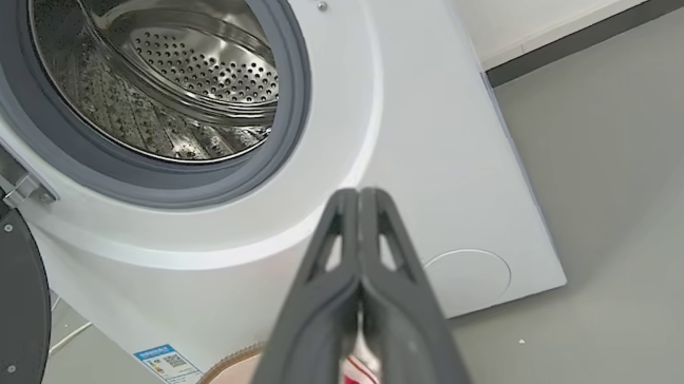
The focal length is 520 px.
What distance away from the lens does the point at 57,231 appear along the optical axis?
0.646 m

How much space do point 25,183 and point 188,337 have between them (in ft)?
0.969

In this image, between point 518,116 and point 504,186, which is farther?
point 518,116

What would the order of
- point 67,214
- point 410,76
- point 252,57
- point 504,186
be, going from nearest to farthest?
point 410,76
point 504,186
point 67,214
point 252,57

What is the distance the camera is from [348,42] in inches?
18.97

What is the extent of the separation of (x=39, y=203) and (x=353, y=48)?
0.424m

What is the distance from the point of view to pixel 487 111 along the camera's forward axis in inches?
19.58

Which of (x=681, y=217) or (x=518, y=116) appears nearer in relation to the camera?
(x=681, y=217)

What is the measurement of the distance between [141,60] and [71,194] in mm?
388

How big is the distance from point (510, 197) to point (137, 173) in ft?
1.436

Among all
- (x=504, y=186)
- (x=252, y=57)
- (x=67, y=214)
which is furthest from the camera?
(x=252, y=57)

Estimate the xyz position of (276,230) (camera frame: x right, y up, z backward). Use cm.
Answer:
(-7.9, -4.5, -62.7)

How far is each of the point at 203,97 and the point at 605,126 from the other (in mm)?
695

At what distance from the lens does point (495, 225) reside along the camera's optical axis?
58.4cm

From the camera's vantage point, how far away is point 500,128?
51.1 cm

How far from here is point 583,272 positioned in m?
0.675

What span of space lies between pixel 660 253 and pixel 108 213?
678 mm

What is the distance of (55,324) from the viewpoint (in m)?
1.333

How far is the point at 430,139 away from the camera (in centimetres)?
52.1

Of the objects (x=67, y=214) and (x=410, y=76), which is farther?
(x=67, y=214)

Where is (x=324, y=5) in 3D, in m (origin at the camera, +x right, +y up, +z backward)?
(-0.016, 0.168, -0.463)

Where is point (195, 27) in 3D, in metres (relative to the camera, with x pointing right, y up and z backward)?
(-0.248, 0.280, -0.879)

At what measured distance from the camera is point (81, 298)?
0.708m
